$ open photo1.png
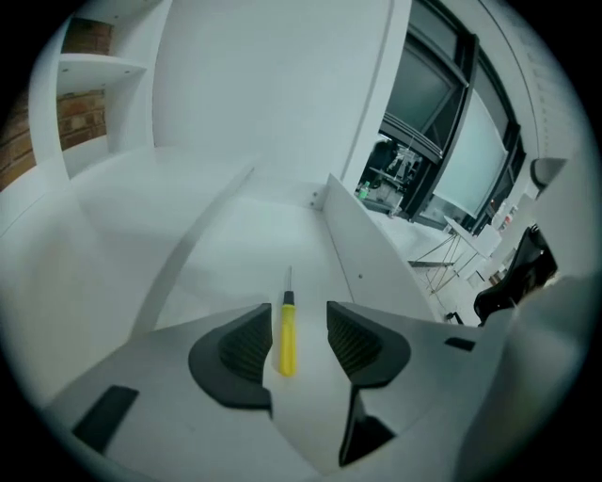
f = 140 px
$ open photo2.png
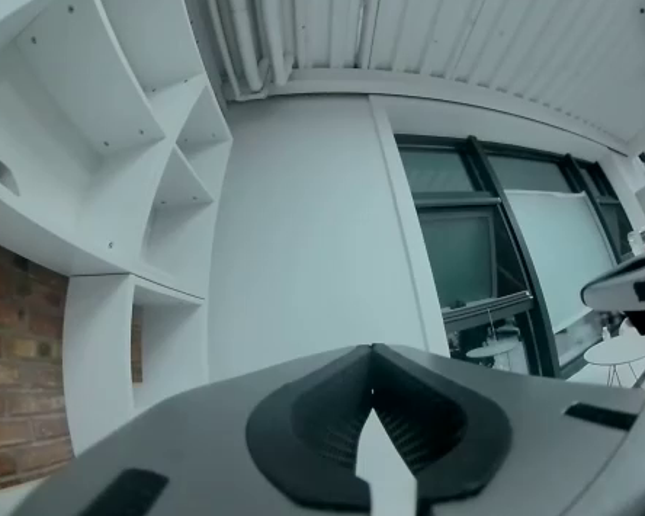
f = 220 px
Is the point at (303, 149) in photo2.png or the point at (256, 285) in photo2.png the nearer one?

the point at (256, 285) in photo2.png

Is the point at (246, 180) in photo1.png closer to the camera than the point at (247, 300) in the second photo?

yes

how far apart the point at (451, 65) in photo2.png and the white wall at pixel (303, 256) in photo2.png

~178.5 centimetres

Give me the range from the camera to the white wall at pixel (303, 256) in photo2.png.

~96.3 centimetres

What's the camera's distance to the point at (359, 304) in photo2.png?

~88.4 centimetres

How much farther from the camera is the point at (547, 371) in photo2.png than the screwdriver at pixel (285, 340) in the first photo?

76.0 centimetres

